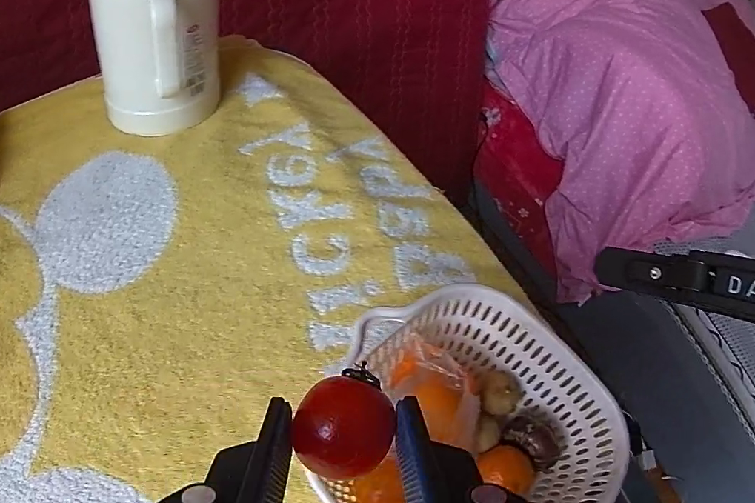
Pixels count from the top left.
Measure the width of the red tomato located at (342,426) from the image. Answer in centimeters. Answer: About 2.9cm, judging by the image.
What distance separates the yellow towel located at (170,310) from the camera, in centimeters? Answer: Its depth is about 31.2cm.
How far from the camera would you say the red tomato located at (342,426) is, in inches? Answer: Approximately 4.5in.
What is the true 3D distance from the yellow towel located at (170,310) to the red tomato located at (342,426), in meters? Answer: It comes to 0.235m.
